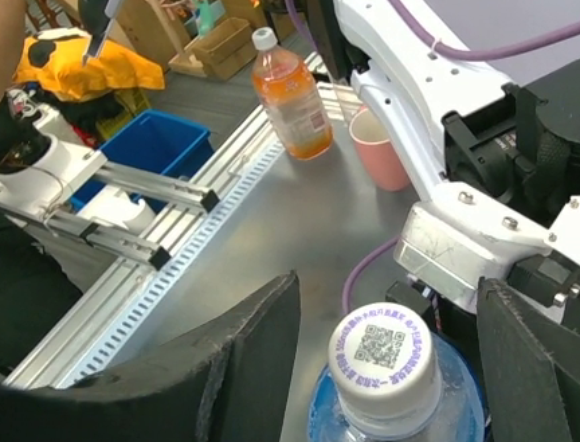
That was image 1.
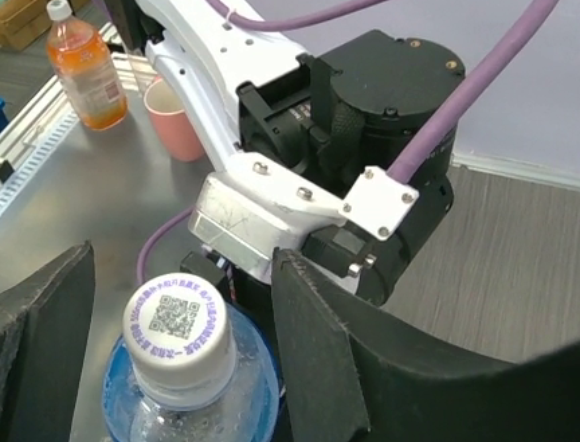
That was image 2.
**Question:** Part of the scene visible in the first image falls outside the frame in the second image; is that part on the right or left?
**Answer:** left

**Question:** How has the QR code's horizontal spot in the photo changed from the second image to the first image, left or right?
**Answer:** right

